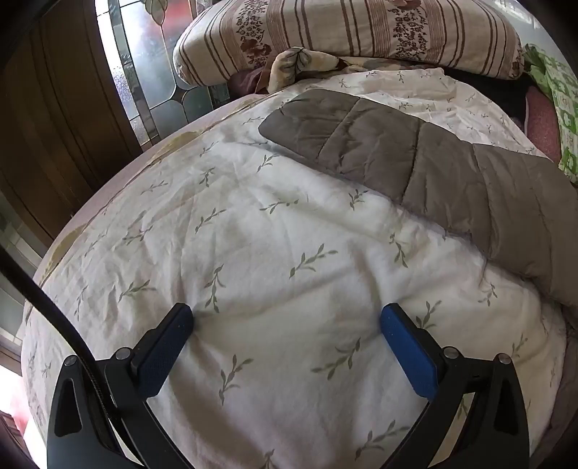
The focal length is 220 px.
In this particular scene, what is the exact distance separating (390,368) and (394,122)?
0.654 ft

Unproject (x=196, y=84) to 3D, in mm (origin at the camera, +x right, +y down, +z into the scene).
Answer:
(-236, -406, 436)

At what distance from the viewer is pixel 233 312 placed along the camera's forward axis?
10.5cm

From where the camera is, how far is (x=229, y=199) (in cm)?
15.3

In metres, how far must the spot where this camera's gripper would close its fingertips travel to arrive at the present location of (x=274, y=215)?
0.05

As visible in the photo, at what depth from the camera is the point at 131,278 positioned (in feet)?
0.38

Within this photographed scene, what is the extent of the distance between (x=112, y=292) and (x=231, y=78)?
498 mm

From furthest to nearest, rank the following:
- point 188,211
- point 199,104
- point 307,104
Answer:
point 199,104 > point 307,104 > point 188,211

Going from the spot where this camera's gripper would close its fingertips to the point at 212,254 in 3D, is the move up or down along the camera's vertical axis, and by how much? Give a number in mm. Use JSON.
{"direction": "up", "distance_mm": 27}

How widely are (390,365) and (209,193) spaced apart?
16.0 centimetres

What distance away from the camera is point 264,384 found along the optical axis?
84 millimetres

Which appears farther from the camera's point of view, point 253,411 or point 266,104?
point 266,104

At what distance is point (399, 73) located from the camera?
0.25 meters

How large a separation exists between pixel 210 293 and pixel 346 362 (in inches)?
3.03

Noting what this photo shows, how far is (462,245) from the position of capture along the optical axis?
0.12 meters

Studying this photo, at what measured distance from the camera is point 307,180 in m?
0.16

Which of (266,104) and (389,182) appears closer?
(389,182)

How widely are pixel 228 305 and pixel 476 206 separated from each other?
0.560 feet

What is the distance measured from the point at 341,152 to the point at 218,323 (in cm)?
14.4

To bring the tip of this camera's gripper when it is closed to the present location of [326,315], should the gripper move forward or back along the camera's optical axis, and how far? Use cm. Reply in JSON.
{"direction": "back", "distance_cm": 2.9}

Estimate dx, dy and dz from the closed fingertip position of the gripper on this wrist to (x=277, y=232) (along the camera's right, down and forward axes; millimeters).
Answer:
(-6, -40, 2)

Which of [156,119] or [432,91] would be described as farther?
[156,119]

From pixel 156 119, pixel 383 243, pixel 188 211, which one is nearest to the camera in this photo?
pixel 383 243

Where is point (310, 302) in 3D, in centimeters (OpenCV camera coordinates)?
(1.1, 3.0, 10.6)

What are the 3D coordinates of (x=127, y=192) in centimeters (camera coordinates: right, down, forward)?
(-15.2, -4.7, 16.9)

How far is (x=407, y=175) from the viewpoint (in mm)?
137

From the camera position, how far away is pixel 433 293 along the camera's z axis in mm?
101
